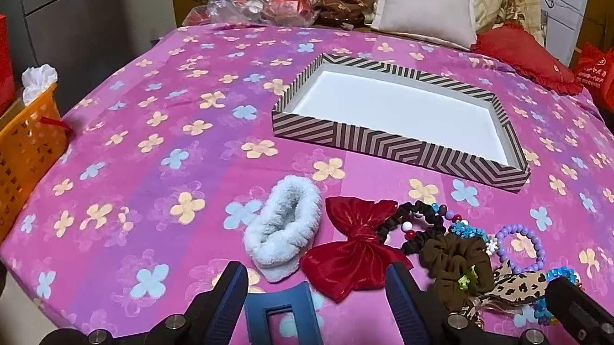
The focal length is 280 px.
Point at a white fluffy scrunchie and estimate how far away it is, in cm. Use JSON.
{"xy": [297, 222], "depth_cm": 20.5}
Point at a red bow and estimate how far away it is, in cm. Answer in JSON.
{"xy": [337, 269], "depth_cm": 20.8}
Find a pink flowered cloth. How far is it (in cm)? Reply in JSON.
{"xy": [132, 226], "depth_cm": 25.0}
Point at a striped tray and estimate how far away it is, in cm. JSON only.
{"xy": [289, 125], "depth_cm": 33.1}
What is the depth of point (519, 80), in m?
0.60
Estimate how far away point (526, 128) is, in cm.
40.9
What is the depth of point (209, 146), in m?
0.34
